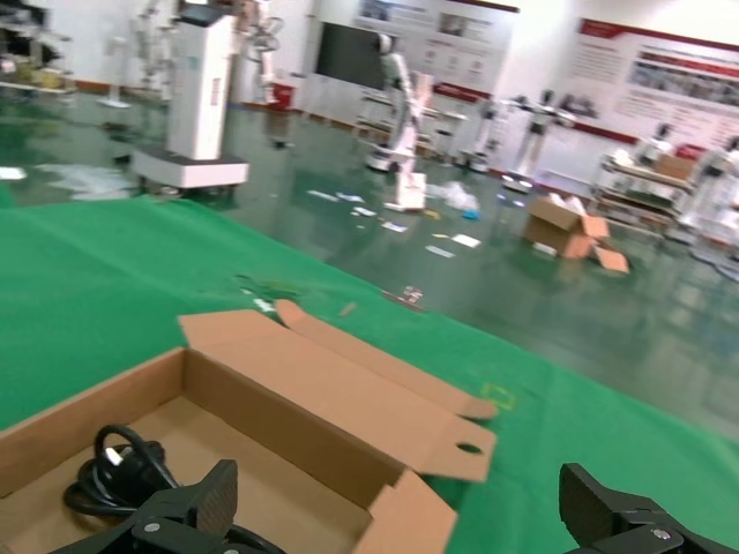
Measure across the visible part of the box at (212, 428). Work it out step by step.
Actual size ≈ 39.6 cm
Endpoints: (10, 428), (483, 428)
Apparent size = 483 - 10 = 473 px
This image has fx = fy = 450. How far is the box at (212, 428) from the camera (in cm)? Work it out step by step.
Depth = focal length * actual size / apparent size = 450 * 39.6 / 473 = 37.7 cm
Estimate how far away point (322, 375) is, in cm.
45.9
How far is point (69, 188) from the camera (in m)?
2.497
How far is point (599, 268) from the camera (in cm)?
375.4
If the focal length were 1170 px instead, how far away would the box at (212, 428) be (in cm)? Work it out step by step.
Depth = focal length * actual size / apparent size = 1170 * 39.6 / 473 = 98.0 cm
